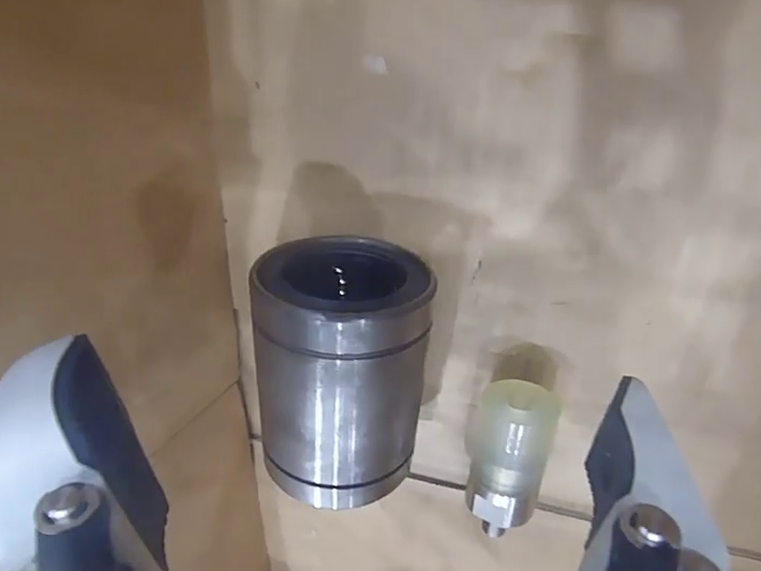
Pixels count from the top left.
Question: Estimate the actual length of the steel cylinder at column 340, row 388.
Options: 1.5 inches | 3.1 inches | 0.7 inches
Answer: 3.1 inches

Question: Tell me if the steel cylinder at column 340, row 388 is wider than 0.9 inches.
Options: Yes | No
Answer: Yes

Question: From the small translucent fitting at column 512, row 456, how far is the steel cylinder at column 340, row 388?
Options: 1.3 inches | 5.6 inches | 2.7 inches
Answer: 2.7 inches

